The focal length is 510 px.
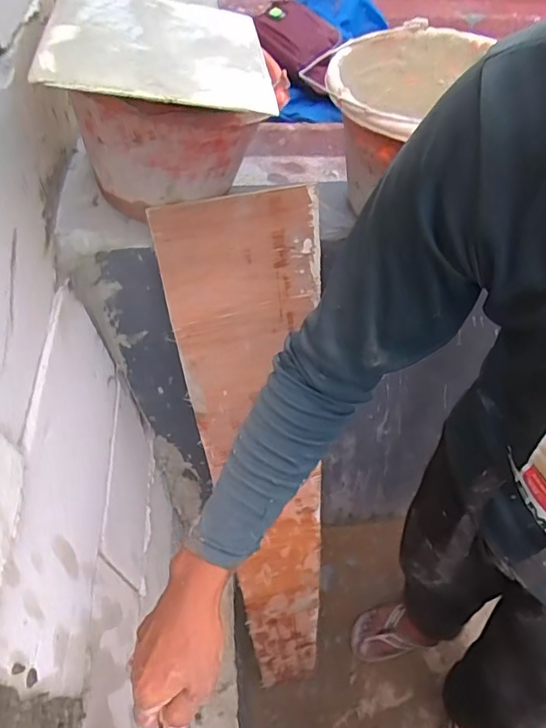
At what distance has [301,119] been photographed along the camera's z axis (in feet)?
2.69

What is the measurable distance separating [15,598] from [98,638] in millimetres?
196

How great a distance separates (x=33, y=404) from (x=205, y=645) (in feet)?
0.88

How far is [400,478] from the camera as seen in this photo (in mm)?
1210

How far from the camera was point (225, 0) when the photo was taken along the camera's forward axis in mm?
1271

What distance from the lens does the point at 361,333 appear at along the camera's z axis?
380 millimetres

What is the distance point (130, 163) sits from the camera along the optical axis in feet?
1.67

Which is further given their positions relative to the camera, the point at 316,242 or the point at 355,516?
the point at 355,516

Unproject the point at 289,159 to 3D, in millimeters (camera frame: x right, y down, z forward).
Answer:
(26, -324, 817)

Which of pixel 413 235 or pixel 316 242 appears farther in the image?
pixel 316 242

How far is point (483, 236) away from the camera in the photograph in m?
0.27

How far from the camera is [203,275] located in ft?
2.00

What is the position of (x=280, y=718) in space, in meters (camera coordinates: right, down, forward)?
(0.017, 0.805, 1.168)

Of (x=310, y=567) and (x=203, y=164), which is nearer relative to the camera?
(x=203, y=164)

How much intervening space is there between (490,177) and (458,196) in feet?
0.06

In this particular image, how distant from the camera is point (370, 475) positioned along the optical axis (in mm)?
1164

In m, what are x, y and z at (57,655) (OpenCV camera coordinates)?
(-0.198, 0.268, 0.472)

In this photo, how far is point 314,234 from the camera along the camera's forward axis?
0.61 meters

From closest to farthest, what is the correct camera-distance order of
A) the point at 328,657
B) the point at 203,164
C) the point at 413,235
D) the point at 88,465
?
the point at 413,235
the point at 203,164
the point at 88,465
the point at 328,657

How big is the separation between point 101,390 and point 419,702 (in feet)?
3.49

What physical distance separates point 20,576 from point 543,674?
59.5 cm

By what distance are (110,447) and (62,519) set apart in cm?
17.3

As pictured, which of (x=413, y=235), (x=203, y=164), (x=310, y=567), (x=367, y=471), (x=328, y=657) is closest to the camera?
(x=413, y=235)
